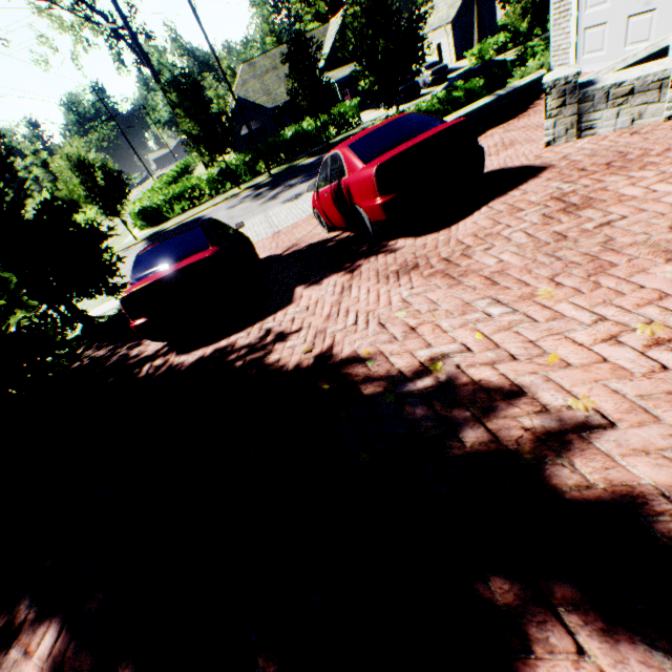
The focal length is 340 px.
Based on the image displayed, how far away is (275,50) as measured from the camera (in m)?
34.3

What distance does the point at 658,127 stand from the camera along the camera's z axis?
4.40 meters

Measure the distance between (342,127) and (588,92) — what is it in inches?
978

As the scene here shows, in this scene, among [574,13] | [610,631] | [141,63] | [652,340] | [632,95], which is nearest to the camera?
[610,631]

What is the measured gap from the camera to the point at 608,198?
3623 mm

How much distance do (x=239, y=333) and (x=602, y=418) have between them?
171 inches

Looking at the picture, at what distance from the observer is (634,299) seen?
8.25 ft

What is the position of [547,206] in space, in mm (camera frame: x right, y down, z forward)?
(2504, -1535, 3977)

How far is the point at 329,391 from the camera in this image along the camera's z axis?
9.82ft

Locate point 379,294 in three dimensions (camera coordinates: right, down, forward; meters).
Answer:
(0.52, -0.49, 4.00)

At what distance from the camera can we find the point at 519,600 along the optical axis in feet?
4.99

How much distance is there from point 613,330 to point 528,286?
82 cm

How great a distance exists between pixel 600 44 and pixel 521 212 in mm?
8580

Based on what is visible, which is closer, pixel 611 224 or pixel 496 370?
pixel 496 370

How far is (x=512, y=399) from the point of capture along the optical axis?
228 cm

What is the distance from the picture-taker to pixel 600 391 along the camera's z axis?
82.7 inches

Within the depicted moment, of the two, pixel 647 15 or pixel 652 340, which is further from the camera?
pixel 647 15

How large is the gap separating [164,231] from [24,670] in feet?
81.5

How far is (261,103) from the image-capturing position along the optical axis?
32.7m

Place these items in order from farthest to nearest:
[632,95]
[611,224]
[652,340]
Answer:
[632,95]
[611,224]
[652,340]

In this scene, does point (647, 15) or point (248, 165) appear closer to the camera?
point (647, 15)

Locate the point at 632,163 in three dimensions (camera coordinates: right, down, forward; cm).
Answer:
(352, -205, 399)

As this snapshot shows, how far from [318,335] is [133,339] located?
5868 mm
